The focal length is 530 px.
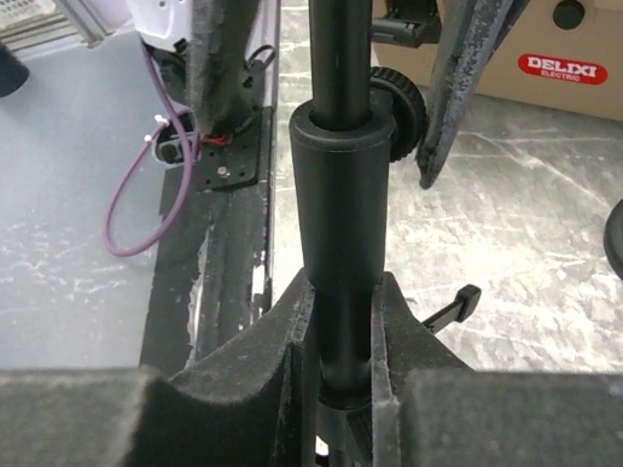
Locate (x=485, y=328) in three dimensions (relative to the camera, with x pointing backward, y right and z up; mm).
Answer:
(-413, 142, -77)

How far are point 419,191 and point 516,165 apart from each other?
0.10 meters

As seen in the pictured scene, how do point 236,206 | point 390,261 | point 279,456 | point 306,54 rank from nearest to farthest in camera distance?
1. point 279,456
2. point 390,261
3. point 236,206
4. point 306,54

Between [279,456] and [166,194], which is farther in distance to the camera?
[166,194]

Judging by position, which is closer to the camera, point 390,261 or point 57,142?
point 390,261

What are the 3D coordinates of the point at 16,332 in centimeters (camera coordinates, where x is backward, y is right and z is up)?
(-57.2, -29.9, -10.1)

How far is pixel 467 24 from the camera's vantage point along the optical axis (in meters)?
0.10

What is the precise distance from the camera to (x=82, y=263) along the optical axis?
1.946ft

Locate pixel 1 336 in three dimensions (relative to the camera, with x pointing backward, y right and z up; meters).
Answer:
(-0.576, -0.315, -0.105)

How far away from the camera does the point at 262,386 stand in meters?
0.07

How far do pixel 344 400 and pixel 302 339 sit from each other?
4.8 centimetres

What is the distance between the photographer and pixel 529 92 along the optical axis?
0.49 meters

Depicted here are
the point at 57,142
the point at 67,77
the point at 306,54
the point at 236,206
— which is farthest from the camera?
the point at 67,77

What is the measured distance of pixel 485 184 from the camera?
48.4 cm

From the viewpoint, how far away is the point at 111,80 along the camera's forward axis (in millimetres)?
770

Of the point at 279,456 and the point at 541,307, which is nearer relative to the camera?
the point at 279,456

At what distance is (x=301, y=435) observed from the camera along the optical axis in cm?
9.3

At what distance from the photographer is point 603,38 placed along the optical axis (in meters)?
0.39

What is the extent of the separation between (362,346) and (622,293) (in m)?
0.35

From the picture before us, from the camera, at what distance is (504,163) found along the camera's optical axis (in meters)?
0.49

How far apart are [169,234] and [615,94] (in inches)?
17.97

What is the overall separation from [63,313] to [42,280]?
0.06 meters

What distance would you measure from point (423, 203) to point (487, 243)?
7.5 centimetres
